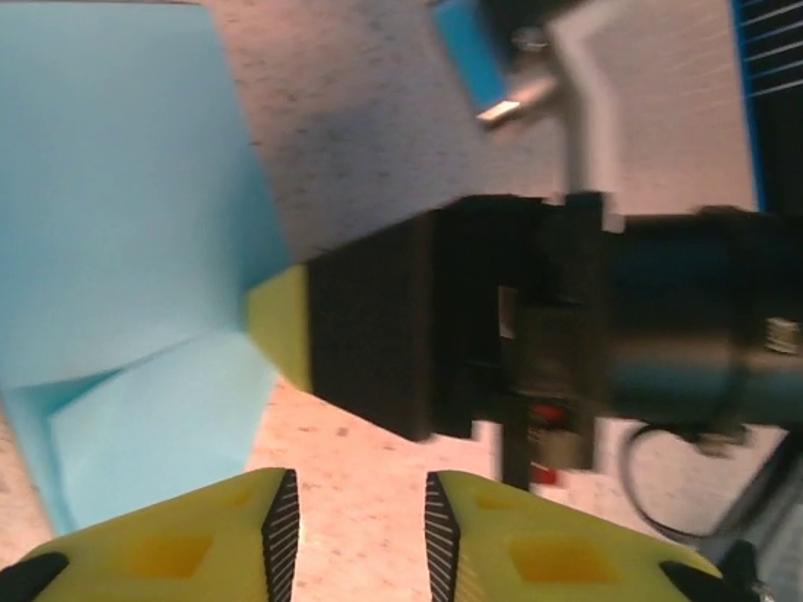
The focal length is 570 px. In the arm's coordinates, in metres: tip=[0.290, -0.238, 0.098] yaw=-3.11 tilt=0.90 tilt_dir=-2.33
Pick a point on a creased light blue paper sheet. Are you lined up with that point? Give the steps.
Creased light blue paper sheet: at (70, 141)
Where the gripper would land if lowered vertically: (150, 433)
Gap right in the image ≈ -0.025 m
Gap up in the image ≈ 0.080 m
Image right, in the arm's axes = (cos(yaw), sin(yaw)) = (cos(-3.11), sin(-3.11)) = (-1.000, -0.032)
Image up, in the arm's axes = (-sin(yaw), cos(yaw)) = (0.032, -1.000)
Move = gap right * image right + gap up * image up = -0.025 * (-1.000, -0.032) + 0.080 * (0.032, -1.000) = (0.028, -0.079) m
Target = tip + move = (0.290, -0.238) + (0.028, -0.079) = (0.318, -0.317) m
Length of the move = sqrt(0.028^2 + (-0.079)^2) = 0.084 m
Lined up (within 0.02 m)? 0.084 >= 0.02, so no
